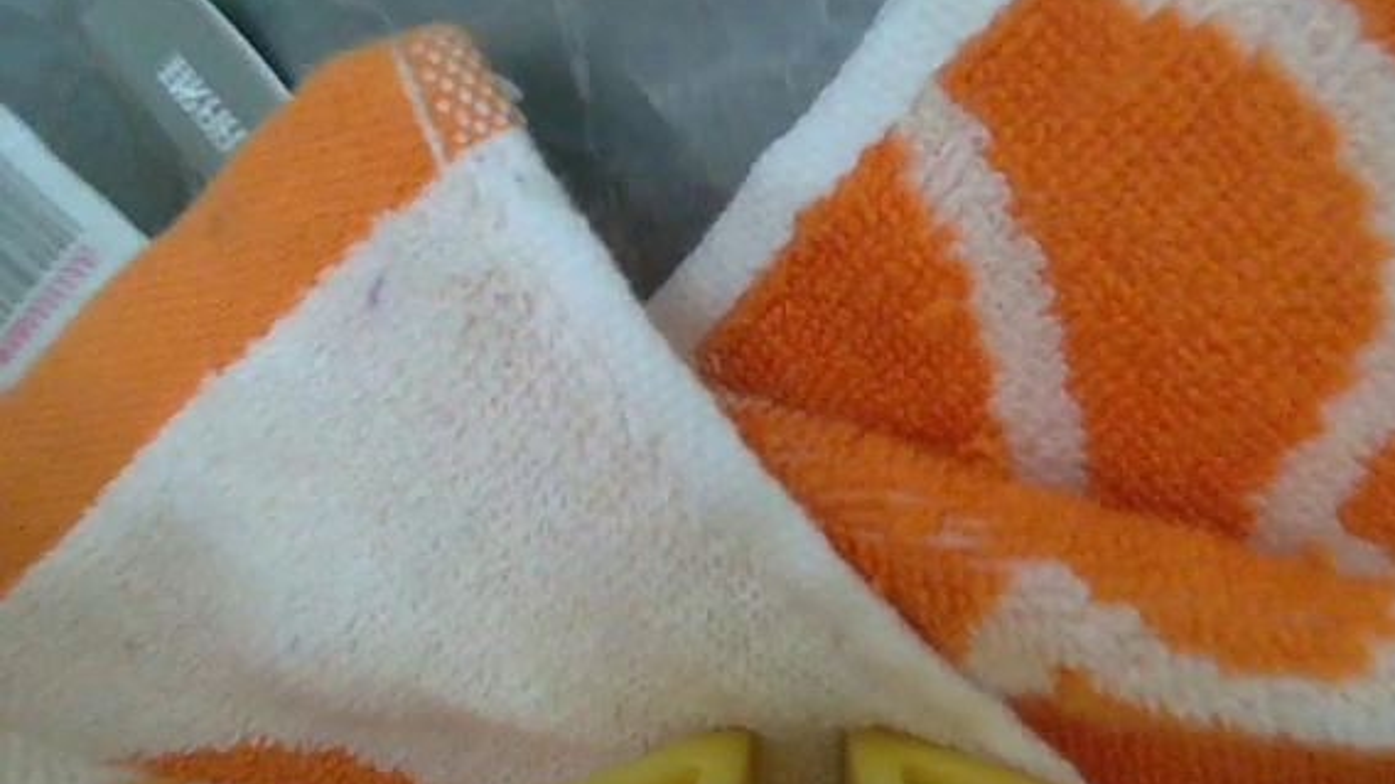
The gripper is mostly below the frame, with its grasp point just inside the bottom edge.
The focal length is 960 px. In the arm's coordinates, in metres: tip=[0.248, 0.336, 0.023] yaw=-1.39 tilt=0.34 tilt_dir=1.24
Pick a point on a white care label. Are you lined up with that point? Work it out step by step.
White care label: pixel (67, 239)
Going straight down, the gripper lands at: (799, 771)
Offset right in the image ≈ -0.083 m
Offset up in the image ≈ 0.049 m
Image right, in the arm's axes = (cos(yaw), sin(yaw)) = (cos(-1.39), sin(-1.39)) = (0.180, -0.984)
Image up, in the arm's axes = (-sin(yaw), cos(yaw)) = (0.984, 0.180)
Move = offset right × image right + offset up × image up = -0.083 × (0.180, -0.984) + 0.049 × (0.984, 0.180) = (0.033, 0.090) m
Goal = tip + move = (0.248, 0.336) + (0.033, 0.090) = (0.281, 0.426) m
Distance to move = √(0.033² + 0.090²) = 0.096 m
Lined up (within 0.02 m)? 0.096 ≥ 0.02, so no
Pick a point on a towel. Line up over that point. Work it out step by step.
Towel: pixel (1089, 423)
Going straight down, the gripper lands at: (799, 771)
Offset right in the image ≈ 0.024 m
Offset up in the image ≈ 0.037 m
Image right, in the arm's axes = (cos(yaw), sin(yaw)) = (cos(-1.39), sin(-1.39)) = (0.180, -0.984)
Image up, in the arm's axes = (-sin(yaw), cos(yaw)) = (0.984, 0.180)
Move = offset right × image right + offset up × image up = 0.024 × (0.180, -0.984) + 0.037 × (0.984, 0.180) = (0.041, -0.017) m
Goal = tip + move = (0.248, 0.336) + (0.041, -0.017) = (0.289, 0.319) m
Distance to move = √(0.041² + (-0.017)²) = 0.044 m
Lined up before moving (within 0.02 m)? 0.044 ≥ 0.02, so no
